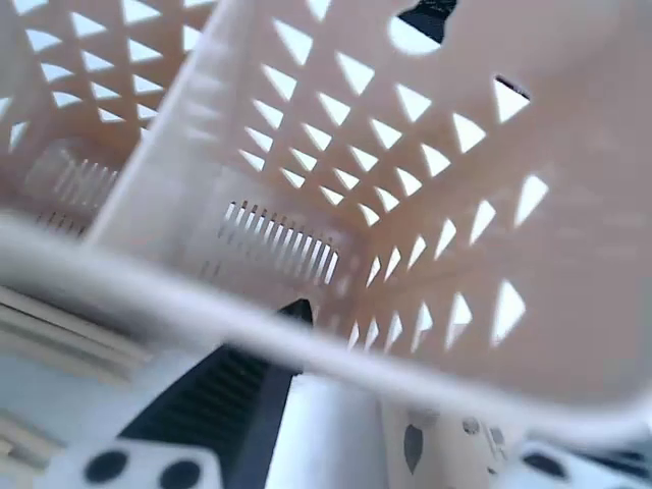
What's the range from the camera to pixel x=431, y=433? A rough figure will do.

It's about 16 cm away.

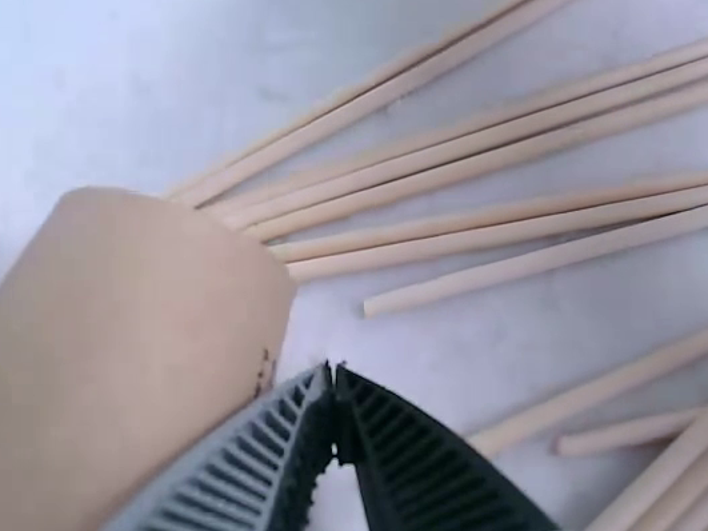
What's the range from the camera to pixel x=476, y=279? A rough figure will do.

It's about 17 cm away.

